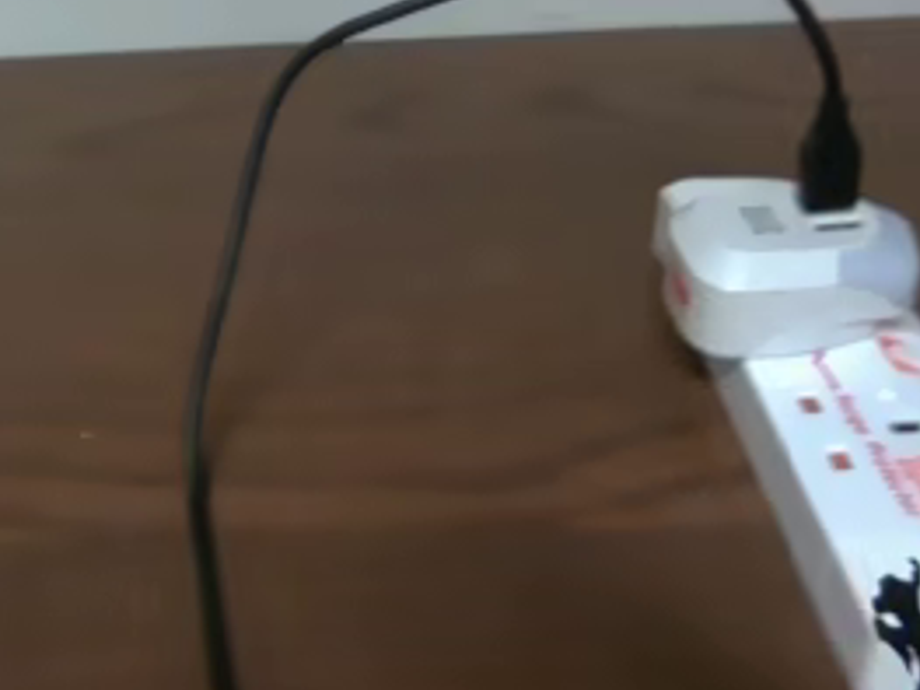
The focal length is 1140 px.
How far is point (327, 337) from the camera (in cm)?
39.8
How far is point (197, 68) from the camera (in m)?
0.60
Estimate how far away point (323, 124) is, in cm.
53.8
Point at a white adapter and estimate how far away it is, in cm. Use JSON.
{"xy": [781, 278], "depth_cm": 32.3}
